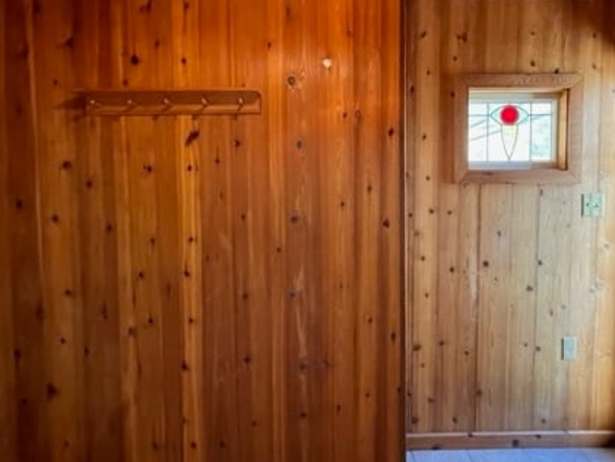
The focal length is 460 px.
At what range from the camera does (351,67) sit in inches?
79.1

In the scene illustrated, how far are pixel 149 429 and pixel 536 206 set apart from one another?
223 centimetres

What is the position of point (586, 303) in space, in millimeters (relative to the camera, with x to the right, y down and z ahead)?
(1536, 395, 2504)

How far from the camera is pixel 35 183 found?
6.96ft

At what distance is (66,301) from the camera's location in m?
2.17

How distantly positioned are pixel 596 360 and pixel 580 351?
0.34 feet

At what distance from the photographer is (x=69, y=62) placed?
2063 mm

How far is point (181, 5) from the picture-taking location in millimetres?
2020

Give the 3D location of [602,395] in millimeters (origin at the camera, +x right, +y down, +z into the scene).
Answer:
(1633, 904, 2540)

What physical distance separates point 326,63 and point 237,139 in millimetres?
518

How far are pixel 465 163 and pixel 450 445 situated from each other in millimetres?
1549

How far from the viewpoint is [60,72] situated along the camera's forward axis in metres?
2.07

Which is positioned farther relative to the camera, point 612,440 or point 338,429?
point 612,440

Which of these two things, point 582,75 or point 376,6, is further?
point 582,75

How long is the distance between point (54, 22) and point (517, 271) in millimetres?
2574

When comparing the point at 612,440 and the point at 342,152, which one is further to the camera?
the point at 612,440

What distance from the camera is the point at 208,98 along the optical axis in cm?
203

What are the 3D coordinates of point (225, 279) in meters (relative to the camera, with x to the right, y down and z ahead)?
(-0.36, 0.22, 2.13)

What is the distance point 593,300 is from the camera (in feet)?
8.21

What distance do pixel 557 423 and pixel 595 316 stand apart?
2.06 ft

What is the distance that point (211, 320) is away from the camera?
7.05 ft
